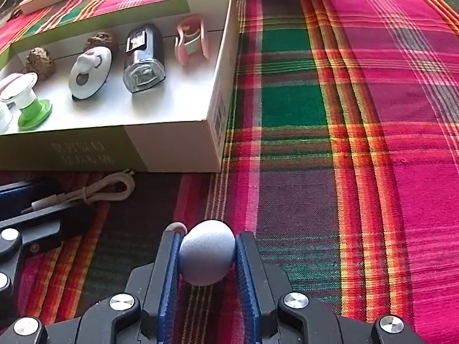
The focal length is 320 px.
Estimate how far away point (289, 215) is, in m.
0.134
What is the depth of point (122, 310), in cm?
7.4
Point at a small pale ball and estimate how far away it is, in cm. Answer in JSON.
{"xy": [207, 249], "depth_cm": 10.8}
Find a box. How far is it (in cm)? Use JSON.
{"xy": [170, 126], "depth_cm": 13.2}
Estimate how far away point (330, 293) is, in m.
0.109
